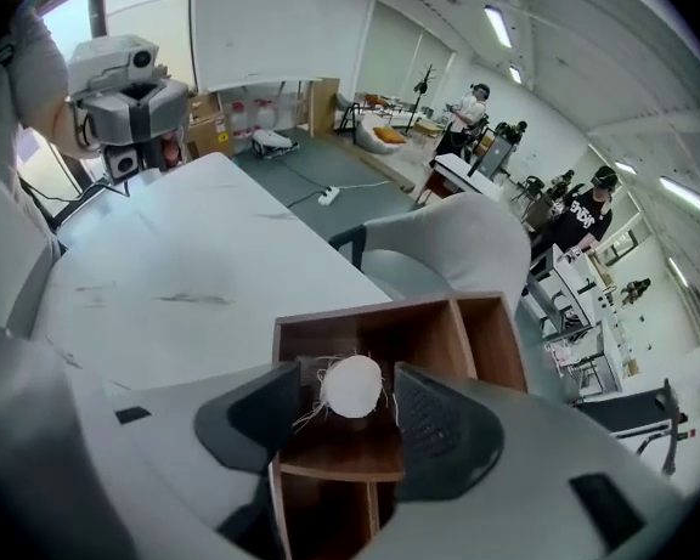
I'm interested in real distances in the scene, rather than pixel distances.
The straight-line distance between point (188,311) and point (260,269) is 0.101 m.
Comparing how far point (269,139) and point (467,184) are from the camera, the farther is point (269,139).
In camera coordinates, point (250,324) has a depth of 0.182 m.
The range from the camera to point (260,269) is 0.215 m.
